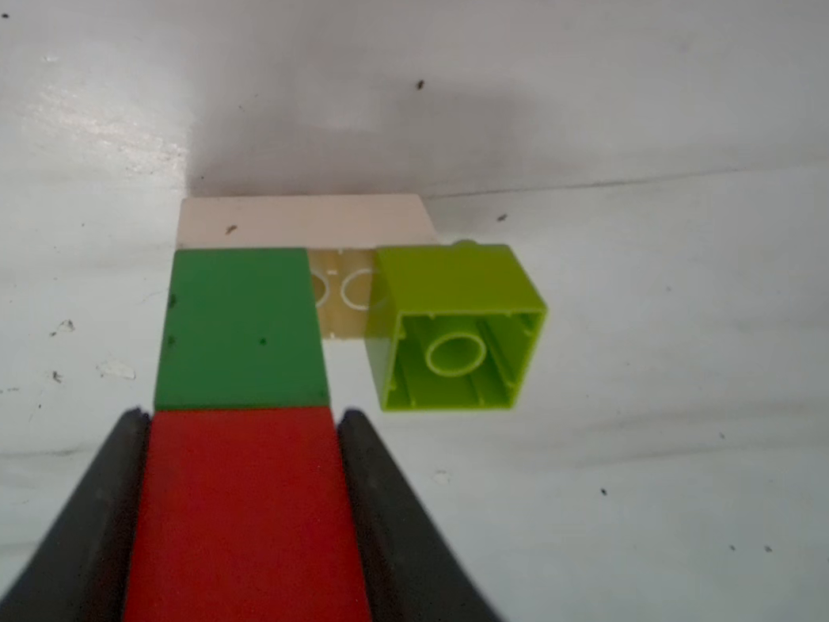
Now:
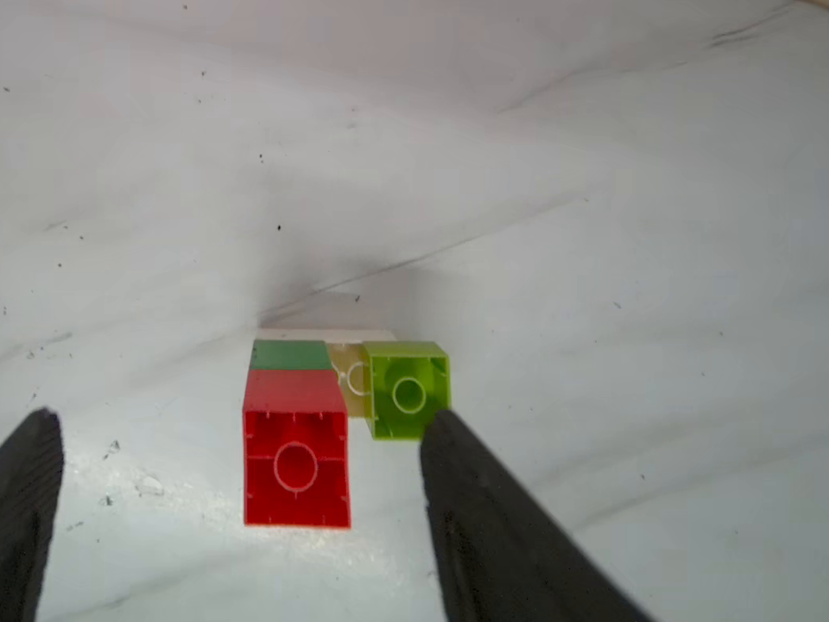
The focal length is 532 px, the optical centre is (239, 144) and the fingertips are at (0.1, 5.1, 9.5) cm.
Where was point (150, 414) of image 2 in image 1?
[127, 300]
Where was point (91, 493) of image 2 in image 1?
[31, 364]
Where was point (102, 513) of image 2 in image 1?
[46, 386]
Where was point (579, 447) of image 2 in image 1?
[677, 405]
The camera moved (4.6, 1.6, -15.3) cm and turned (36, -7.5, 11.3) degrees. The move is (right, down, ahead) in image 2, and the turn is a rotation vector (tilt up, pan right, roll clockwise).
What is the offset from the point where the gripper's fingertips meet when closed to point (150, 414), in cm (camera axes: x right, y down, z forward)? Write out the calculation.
Same point in image 1: (127, 300)
Lens distortion: small
Without the rotation = (127, 300) rotated by (-36, 7.5, -11.3) degrees = (254, 849)
Parallax in y = 849 − 414 = 435 px
Pixels from centre = 849 − 144 = 705 px
Depth = (focal length × move down − pixels from centre × move ahead) / parallax = (532 × 1.6 − 705 × (-15.3)) / 435 = (851.2 − (-10786.5)) / 435 = 11637.7 / 435 = 26.8 cm
Right of the camera ≈ -4.5 cm
Down from the camera ≈ 12.8 cm
Offset = (right, down, depth) − fingertips = (-4.5, 12.8, 26.8) − (0.1, 5.1, 9.5) = (-4.6, 7.7, 17.3) cm
Would the fingertips close on that exact spot? no
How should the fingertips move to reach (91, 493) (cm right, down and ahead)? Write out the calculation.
Same point in image 1: (31, 364)
Lens distortion: small
Without the rotation = (31, 364) rotated by (-36, 7.5, -11.3) degrees = (110, 1047)
Parallax in y = 1047 − 493 = 554 px
Pixels from centre = 1047 − 144 = 903 px
Depth = (focal length × move down − pixels from centre × move ahead) / parallax = (532 × 1.6 − 903 × (-15.3)) / 554 = (851.2 − (-13815.9)) / 554 = 14667.1 / 554 = 26.5 cm
Right of the camera ≈ -7.4 cm
Down from the camera ≈ 16.3 cm
Offset = (right, down, depth) − fingertips = (-7.4, 16.3, 26.5) − (0.1, 5.1, 9.5) = (-7.5, 11.2, 17.0) cm
Would the fingertips close on that exact spot? no
